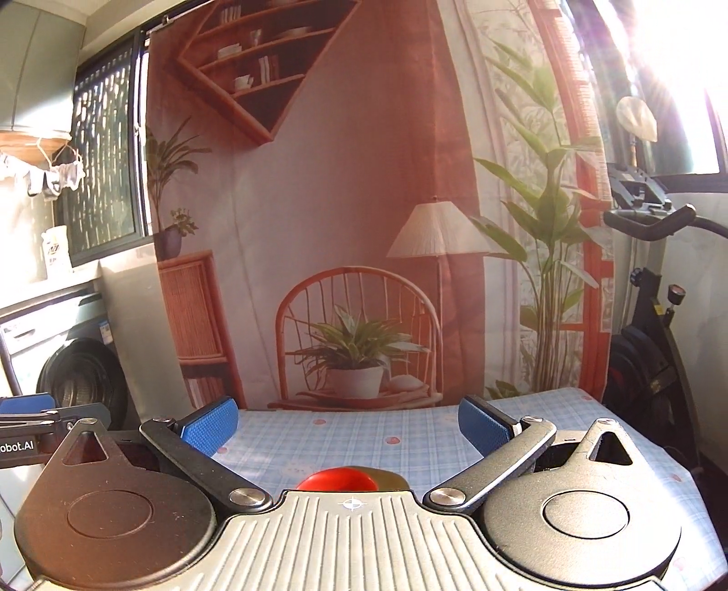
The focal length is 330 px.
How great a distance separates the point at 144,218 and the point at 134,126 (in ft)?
1.746

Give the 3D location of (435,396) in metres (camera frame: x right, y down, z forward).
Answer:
(0.226, 0.207, 0.849)

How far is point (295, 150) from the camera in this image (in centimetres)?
72.7

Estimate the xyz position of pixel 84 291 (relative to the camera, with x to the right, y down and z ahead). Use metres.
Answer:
(-1.220, -0.118, 1.223)

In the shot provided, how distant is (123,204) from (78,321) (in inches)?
27.58

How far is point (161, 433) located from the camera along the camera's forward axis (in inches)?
3.06

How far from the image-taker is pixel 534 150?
65.1 centimetres

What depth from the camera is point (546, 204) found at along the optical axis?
26.78 inches

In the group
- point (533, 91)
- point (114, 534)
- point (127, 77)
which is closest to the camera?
point (114, 534)

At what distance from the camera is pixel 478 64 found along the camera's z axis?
612mm

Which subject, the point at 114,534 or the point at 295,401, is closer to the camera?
the point at 114,534

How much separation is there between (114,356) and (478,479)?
5.576ft

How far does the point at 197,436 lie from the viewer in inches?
3.71

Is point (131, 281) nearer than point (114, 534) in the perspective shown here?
No

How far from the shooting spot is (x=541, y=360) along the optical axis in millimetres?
777

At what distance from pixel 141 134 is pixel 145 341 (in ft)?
3.460

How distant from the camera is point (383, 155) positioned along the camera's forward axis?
2.307 ft

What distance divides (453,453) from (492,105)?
76.5cm

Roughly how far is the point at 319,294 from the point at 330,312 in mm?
50

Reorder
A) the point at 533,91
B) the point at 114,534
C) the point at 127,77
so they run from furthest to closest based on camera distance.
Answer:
the point at 127,77 > the point at 533,91 > the point at 114,534

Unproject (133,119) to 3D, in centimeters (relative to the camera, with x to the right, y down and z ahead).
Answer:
(-112.8, -103.5, 129.8)

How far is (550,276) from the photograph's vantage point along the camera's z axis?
0.722 meters

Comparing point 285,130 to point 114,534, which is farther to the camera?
point 285,130
